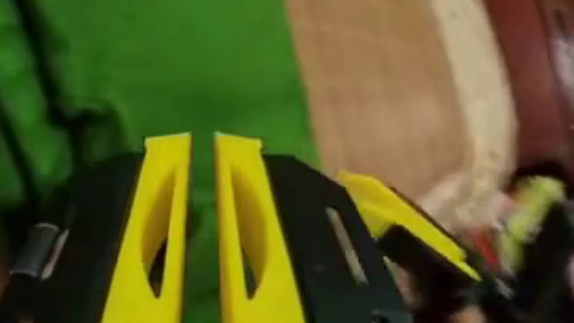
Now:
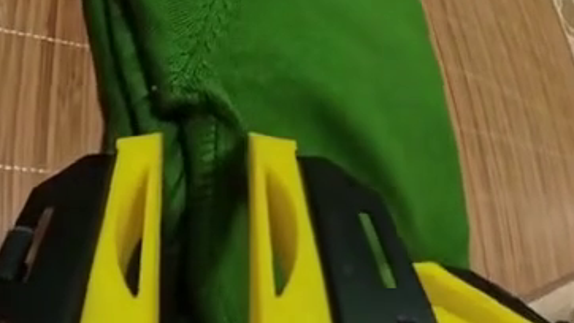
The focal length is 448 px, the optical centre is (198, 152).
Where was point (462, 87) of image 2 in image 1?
[316, 44]
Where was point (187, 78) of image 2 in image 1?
moved
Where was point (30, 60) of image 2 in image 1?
out of view
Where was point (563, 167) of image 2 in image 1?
[416, 97]
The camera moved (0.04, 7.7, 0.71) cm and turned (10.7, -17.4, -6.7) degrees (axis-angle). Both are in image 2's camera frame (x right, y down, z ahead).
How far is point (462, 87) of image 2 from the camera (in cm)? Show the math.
Match in image 1: (316, 44)
Lens distortion: too large to triangulate
Depth by eye ≈ 55.1 cm
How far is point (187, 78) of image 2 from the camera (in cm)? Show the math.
Match in image 1: it moved, so can't triangulate
Depth by eye ≈ 25.6 cm
